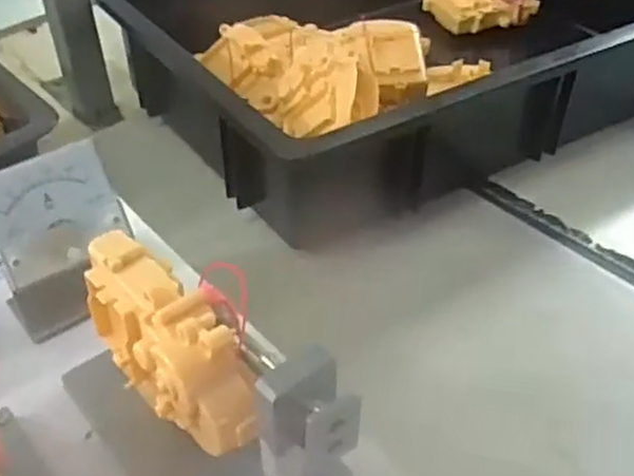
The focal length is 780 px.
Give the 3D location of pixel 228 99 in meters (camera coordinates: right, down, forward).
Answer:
(-0.057, -0.088, 0.496)

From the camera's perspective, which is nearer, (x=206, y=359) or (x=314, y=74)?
(x=206, y=359)

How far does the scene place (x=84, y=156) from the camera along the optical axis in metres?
0.37

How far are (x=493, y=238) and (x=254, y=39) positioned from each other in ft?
0.74

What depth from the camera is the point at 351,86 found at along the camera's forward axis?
49.3cm

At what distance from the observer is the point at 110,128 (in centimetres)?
65.9

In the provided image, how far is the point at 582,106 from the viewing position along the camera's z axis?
65.8 cm

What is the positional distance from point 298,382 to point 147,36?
393 millimetres

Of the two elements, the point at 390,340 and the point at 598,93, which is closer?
the point at 390,340

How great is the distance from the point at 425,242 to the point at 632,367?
13.8 cm

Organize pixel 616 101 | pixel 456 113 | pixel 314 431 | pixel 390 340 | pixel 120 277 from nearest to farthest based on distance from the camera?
pixel 314 431
pixel 120 277
pixel 390 340
pixel 456 113
pixel 616 101

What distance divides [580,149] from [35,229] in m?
0.46

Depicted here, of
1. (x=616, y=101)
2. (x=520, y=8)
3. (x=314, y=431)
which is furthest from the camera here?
(x=520, y=8)

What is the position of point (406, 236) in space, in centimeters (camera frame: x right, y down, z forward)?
(5.8, -0.1, 52.4)

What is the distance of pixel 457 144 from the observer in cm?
58.7

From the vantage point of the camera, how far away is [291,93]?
0.54 m

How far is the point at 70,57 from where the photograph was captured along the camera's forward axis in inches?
24.81

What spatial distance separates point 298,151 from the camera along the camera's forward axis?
1.539 feet

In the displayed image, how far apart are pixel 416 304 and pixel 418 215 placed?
2.67 inches

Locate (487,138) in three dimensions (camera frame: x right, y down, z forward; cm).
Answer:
(12.3, -7.2, 58.8)

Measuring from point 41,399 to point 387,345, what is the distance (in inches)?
8.31

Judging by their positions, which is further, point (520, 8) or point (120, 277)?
point (520, 8)

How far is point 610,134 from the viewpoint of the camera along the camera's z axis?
661mm
